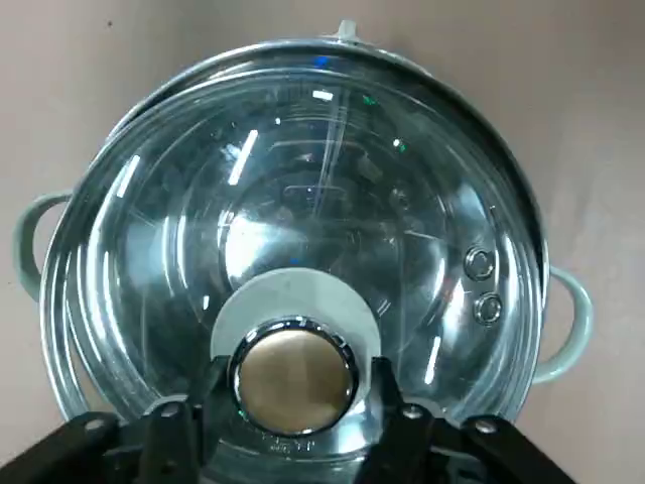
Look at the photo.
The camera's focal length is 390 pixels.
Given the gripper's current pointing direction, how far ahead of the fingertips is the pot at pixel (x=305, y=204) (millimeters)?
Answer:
67
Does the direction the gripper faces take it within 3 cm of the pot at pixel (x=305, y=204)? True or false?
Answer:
False.
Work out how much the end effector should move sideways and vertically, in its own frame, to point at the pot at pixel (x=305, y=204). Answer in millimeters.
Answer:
3 to the left and 66 up
